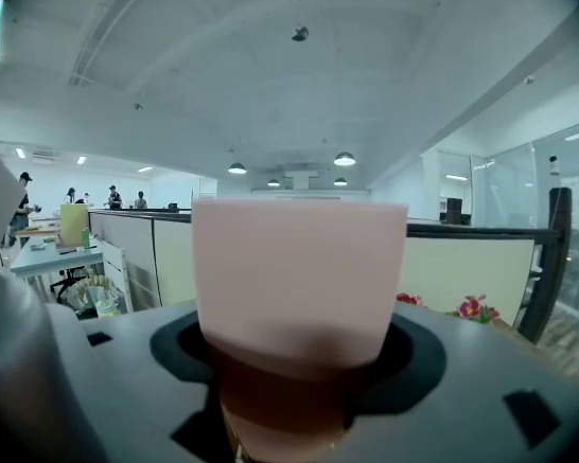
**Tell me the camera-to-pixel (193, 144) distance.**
around 379 centimetres

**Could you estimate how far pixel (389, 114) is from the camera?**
around 268 centimetres

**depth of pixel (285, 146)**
around 494 centimetres

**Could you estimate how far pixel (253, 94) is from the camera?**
around 260 centimetres

